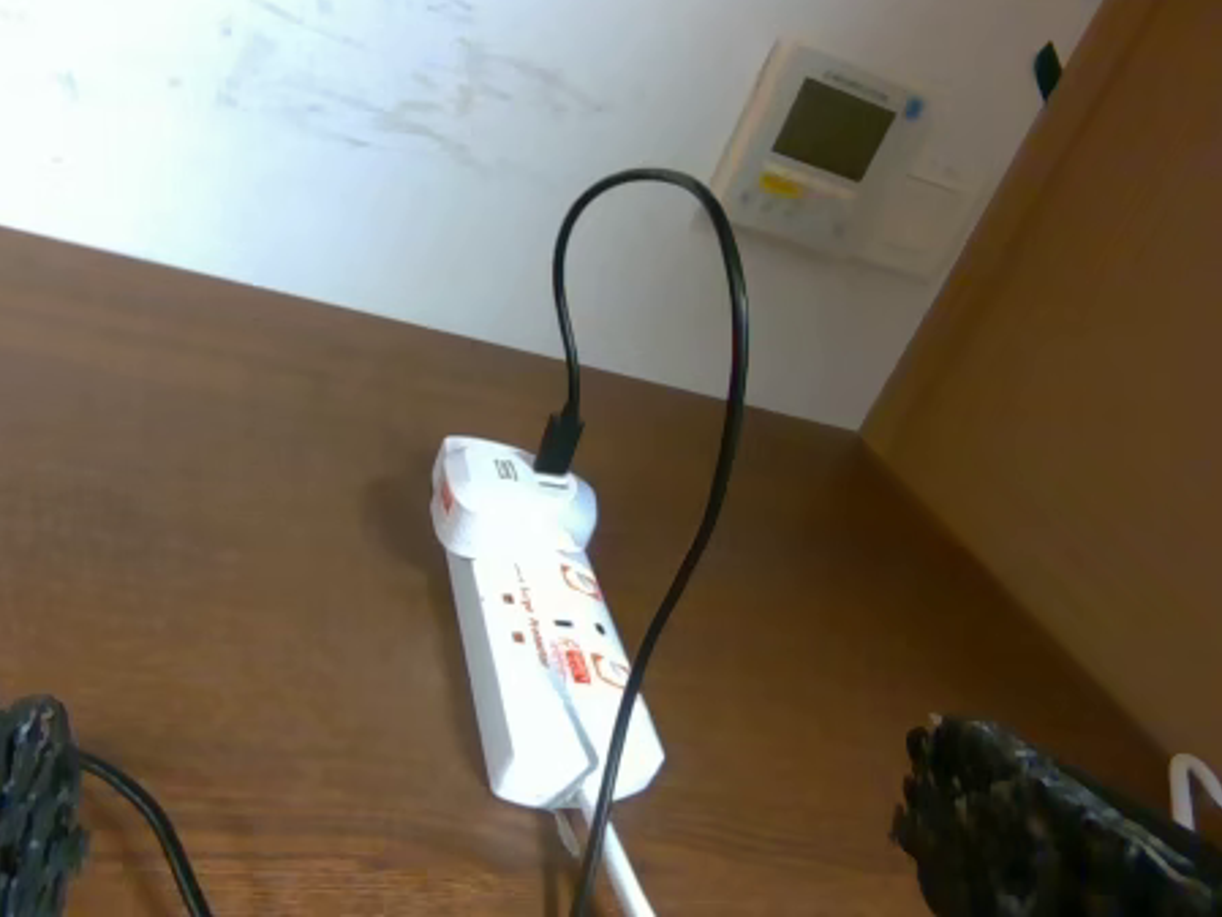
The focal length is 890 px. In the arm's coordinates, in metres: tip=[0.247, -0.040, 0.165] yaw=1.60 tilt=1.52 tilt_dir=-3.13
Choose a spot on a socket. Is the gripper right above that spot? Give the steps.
Socket: at (542, 651)
Going straight down, the gripper lands: below the image
Gap right in the image ~ 0.066 m
Gap up in the image ~ 0.198 m
Image right, in the arm's axes = (cos(yaw), sin(yaw)) = (cos(1.60), sin(1.60)) = (-0.029, 1.000)
Image up, in the arm's axes = (-sin(yaw), cos(yaw)) = (-1.000, -0.029)
Move = gap right * image right + gap up * image up = 0.066 * (-0.029, 1.000) + 0.198 * (-1.000, -0.029) = (-0.200, 0.060) m
New position = tip + move = (0.247, -0.040) + (-0.200, 0.060) = (0.047, 0.020) m
Length of the move = sqrt((-0.200)**2 + 0.060**2) = 0.209 m
Lined up (within 0.02 m)? 0.209 >= 0.02, so no
